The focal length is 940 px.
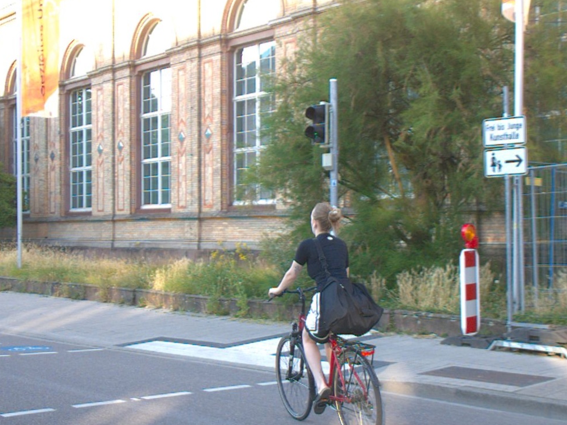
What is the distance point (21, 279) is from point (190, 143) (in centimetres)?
694

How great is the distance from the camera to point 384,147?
54.4ft

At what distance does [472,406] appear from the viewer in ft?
29.0

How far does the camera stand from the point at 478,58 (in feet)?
43.9

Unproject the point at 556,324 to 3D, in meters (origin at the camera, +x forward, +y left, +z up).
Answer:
(11.49, -3.29, -1.30)

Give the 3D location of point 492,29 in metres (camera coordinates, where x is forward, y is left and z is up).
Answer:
(13.61, -2.98, 2.49)

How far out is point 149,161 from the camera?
29.8 metres

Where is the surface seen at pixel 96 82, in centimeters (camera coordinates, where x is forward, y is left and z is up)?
(3171, 636, 421)

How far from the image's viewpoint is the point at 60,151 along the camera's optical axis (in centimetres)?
3383

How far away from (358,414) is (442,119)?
306 inches

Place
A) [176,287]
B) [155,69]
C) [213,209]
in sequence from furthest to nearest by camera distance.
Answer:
[155,69] > [213,209] > [176,287]

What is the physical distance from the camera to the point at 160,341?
536 inches

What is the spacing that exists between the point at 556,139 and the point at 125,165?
18432 mm

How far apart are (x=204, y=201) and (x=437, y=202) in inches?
476

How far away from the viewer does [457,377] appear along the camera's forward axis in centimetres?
961

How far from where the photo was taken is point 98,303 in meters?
19.1

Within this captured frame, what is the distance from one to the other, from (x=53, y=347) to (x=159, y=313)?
12.7ft

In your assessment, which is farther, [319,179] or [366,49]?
[319,179]

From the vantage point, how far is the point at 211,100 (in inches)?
1049

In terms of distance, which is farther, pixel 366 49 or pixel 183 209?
pixel 183 209

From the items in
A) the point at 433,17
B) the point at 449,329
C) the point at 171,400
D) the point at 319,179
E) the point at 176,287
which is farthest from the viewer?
the point at 176,287

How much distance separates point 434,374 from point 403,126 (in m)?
6.77

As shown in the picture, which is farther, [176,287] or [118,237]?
[118,237]
